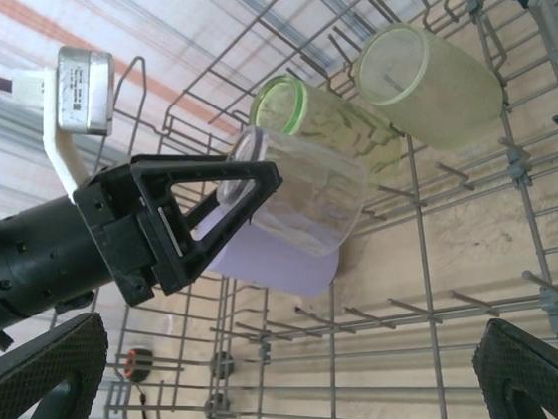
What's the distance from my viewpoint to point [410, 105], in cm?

26.8 cm

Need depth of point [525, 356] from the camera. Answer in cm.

7.7 cm

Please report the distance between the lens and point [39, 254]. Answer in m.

0.202 m

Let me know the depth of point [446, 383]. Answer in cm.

32.1 cm

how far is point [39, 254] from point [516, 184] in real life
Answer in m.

0.317 m

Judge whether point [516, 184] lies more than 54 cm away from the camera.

No

